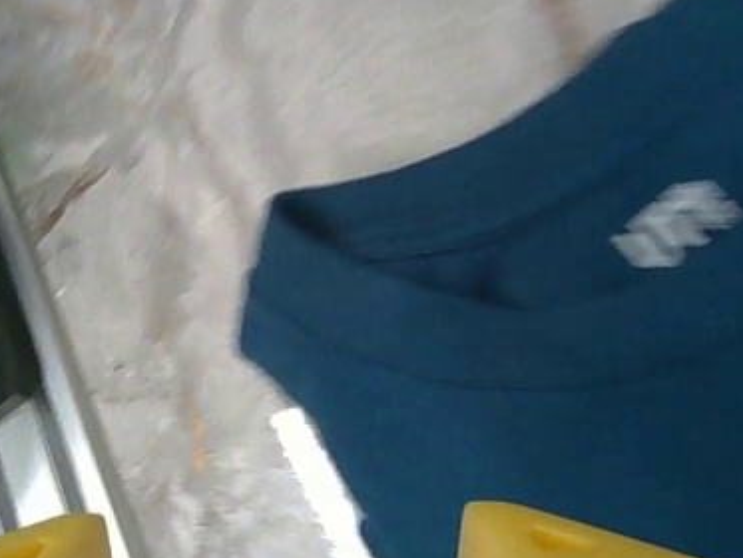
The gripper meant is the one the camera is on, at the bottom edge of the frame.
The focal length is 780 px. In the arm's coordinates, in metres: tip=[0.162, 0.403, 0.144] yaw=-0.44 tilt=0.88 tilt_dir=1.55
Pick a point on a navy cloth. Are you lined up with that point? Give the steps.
Navy cloth: pixel (700, 399)
Spot straight below the gripper: (501, 528)
Offset right in the image ≈ 0.050 m
Offset up in the image ≈ 0.027 m
Image right, in the arm's axes = (cos(yaw), sin(yaw)) = (cos(-0.44), sin(-0.44)) = (0.905, -0.426)
Image up, in the arm's axes = (-sin(yaw), cos(yaw)) = (0.426, 0.905)
Move = offset right × image right + offset up × image up = 0.050 × (0.905, -0.426) + 0.027 × (0.426, 0.905) = (0.057, 0.003) m
New position = tip + move = (0.162, 0.403) + (0.057, 0.003) = (0.219, 0.406) m
Length of the move = √(0.057² + 0.003²) = 0.057 m
Lined up (within 0.02 m)? 0.057 ≥ 0.02, so no
